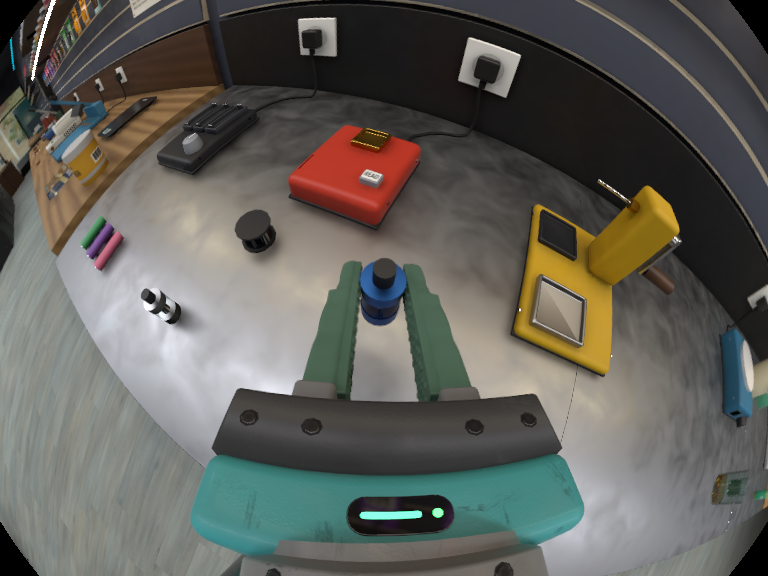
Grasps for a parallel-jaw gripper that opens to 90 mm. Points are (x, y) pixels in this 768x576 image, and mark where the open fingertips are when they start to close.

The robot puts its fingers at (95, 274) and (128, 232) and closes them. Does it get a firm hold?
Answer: Yes

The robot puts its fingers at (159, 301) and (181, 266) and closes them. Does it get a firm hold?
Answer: No

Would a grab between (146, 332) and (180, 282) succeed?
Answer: Yes

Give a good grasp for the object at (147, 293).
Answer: [[153, 326], [173, 288]]

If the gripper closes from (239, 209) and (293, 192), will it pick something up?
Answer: No

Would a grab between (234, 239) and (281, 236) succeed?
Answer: Yes

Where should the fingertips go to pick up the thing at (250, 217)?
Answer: [[234, 248], [281, 222]]

